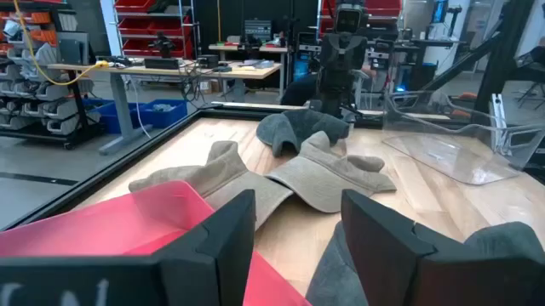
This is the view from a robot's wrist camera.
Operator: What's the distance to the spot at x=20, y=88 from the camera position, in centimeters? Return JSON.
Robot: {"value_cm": 260}
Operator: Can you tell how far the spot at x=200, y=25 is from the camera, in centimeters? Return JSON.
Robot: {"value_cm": 419}
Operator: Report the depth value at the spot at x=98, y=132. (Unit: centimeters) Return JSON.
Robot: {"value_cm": 309}
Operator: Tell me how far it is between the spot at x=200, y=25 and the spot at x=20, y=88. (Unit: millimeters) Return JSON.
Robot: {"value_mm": 2461}
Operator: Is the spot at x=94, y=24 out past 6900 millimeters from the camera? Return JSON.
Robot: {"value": false}
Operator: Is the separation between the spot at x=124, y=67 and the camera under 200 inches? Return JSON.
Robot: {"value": true}
